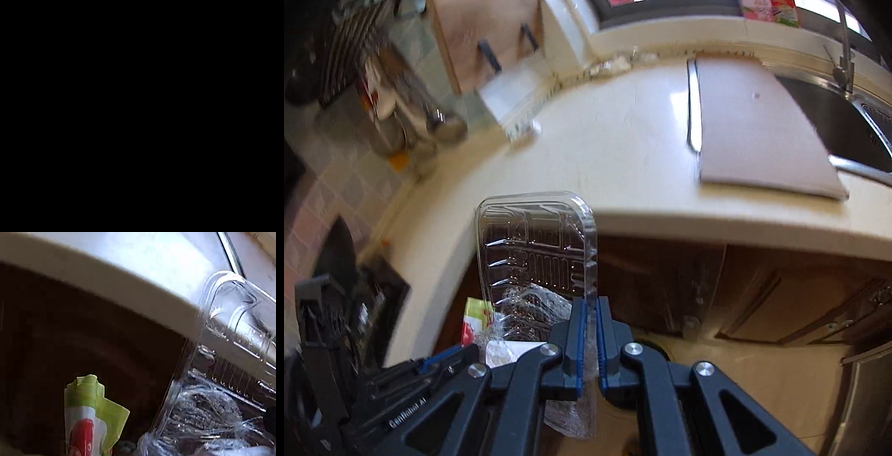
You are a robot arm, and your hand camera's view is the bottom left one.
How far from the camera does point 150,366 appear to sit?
293 millimetres

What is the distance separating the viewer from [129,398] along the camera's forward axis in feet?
1.158

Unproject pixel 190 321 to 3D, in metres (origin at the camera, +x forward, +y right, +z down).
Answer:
(0.236, 0.047, -0.021)

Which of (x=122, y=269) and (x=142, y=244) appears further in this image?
(x=142, y=244)

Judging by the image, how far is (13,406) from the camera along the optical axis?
1.502ft

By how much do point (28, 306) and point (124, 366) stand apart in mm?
124

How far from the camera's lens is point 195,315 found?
0.233 meters

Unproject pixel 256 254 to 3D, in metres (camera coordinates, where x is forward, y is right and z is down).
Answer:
(0.503, 0.259, -0.198)

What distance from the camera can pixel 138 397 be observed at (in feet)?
1.140

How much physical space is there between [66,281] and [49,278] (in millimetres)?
15

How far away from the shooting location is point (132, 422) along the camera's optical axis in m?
0.408

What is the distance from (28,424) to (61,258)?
1.378 ft

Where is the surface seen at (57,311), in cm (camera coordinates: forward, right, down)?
(24.9, -7.6, -3.3)

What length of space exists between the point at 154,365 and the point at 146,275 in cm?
10.5

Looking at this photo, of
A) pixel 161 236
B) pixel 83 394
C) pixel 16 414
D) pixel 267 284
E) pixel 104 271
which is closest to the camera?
pixel 83 394

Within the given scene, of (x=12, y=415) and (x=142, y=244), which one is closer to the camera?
(x=142, y=244)

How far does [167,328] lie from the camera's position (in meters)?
0.244

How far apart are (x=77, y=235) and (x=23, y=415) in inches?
15.24

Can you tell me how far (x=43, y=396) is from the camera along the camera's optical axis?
0.402 meters

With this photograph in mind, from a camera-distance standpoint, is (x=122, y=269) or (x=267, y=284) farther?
(x=267, y=284)

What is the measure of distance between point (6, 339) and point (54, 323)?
0.083 metres

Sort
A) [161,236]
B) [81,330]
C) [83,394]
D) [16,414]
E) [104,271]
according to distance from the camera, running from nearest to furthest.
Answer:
[83,394] → [104,271] → [81,330] → [161,236] → [16,414]

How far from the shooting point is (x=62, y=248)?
7.96 inches
